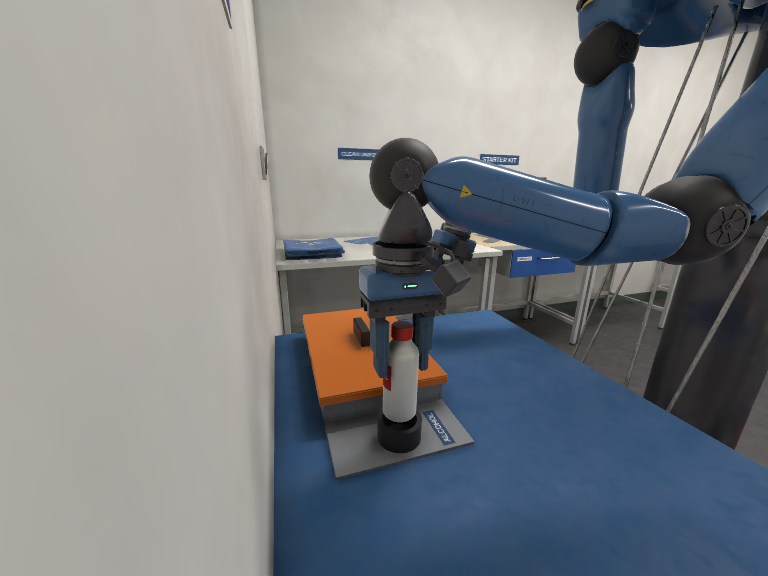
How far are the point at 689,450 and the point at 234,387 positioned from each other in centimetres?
57.5

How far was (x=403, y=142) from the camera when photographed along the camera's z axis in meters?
0.315

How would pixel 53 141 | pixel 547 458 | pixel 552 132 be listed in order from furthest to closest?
pixel 552 132 → pixel 547 458 → pixel 53 141

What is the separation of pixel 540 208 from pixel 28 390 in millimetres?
356

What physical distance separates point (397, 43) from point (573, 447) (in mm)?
2329

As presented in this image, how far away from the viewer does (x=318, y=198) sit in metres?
2.101

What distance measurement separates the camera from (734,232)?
31.8 cm

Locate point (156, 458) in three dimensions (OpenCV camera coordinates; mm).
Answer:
(-56, 42, 79)

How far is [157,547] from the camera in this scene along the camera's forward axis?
0.075 metres

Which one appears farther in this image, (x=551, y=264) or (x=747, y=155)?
(x=551, y=264)

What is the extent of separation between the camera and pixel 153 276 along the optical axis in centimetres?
8.7

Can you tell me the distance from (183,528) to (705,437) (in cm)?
64.2

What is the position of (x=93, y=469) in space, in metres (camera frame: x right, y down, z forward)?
(-0.050, 0.031, 0.055)

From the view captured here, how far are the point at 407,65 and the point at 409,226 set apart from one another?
86.09 inches

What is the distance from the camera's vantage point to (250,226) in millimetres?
395

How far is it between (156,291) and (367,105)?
2.263m

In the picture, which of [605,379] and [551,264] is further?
[551,264]

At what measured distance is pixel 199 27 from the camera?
18.3cm

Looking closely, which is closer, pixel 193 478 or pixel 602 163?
pixel 193 478

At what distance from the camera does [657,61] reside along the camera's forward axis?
2.604 metres

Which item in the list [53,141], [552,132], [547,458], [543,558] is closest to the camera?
[53,141]

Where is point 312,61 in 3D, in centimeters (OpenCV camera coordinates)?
(-41.8, -132.5, 187.2)

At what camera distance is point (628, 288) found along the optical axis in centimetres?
328.4
